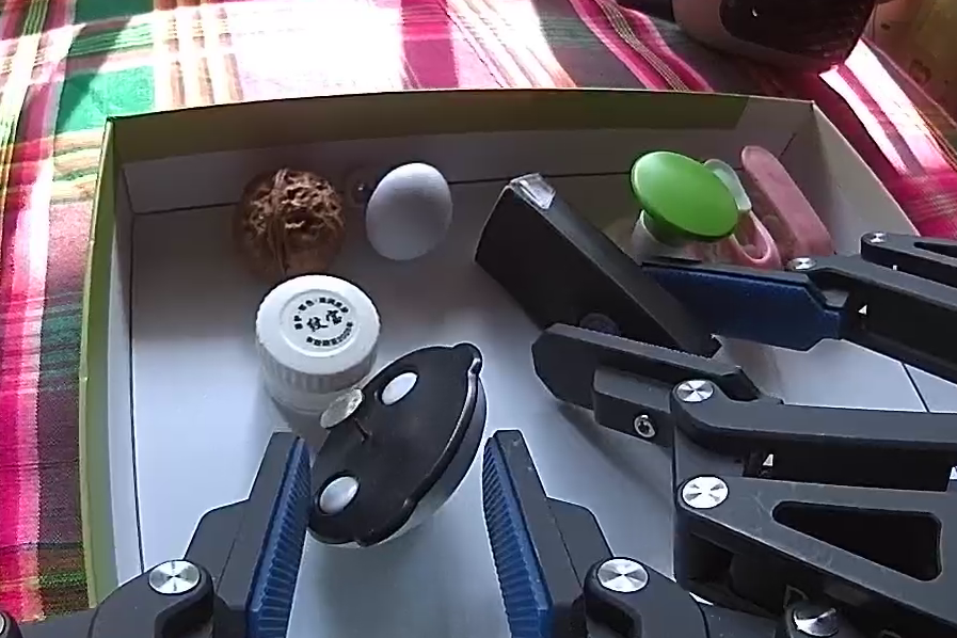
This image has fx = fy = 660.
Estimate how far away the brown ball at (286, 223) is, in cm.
16.1
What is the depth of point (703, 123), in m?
0.204
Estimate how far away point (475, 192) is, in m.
0.197
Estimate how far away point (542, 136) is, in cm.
19.1
